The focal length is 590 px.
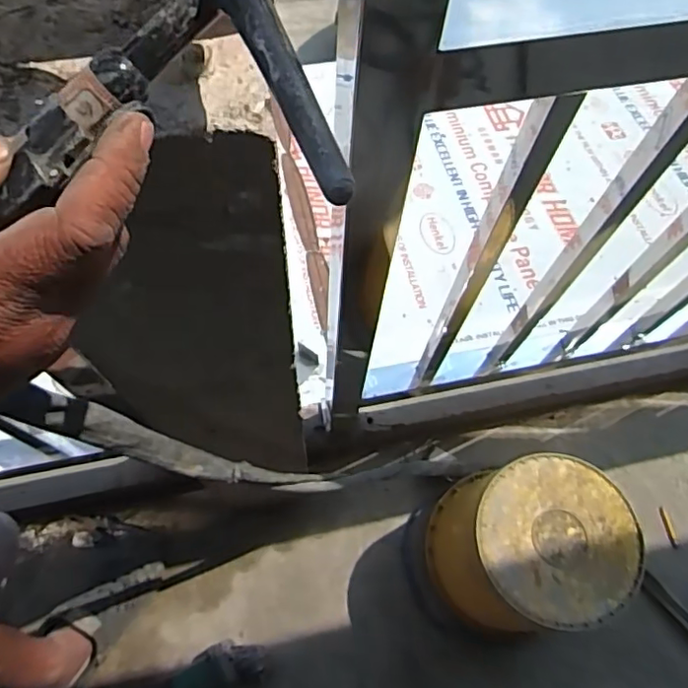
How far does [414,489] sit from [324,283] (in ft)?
1.74

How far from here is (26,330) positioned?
0.20 metres

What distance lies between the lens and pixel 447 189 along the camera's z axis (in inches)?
61.72

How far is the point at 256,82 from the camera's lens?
0.26 m

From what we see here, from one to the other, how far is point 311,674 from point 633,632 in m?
0.58

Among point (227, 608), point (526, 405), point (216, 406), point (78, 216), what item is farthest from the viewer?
point (526, 405)

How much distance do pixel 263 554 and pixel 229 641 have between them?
0.509 feet

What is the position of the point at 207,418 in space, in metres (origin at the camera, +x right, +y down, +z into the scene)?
(-0.138, 0.075, 0.597)

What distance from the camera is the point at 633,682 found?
1015mm

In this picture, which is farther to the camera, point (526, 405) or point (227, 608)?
point (526, 405)

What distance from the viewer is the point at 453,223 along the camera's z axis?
1483mm

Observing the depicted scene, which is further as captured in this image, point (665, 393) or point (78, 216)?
point (665, 393)

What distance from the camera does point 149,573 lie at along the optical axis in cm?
101.9

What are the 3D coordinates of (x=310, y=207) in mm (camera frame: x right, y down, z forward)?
(-84, -346, 1493)

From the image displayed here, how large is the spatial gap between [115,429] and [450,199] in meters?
1.28

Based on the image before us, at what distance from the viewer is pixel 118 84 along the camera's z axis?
0.674ft

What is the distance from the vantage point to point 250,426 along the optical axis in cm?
63.2

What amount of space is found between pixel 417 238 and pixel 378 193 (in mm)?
145

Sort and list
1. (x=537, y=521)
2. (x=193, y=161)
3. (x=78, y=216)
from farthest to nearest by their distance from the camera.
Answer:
(x=537, y=521) > (x=193, y=161) > (x=78, y=216)

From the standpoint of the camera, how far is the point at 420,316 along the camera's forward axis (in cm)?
133.9

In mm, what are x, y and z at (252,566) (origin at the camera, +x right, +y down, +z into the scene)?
(-169, 411, 1090)

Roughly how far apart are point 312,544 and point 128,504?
35.6 cm
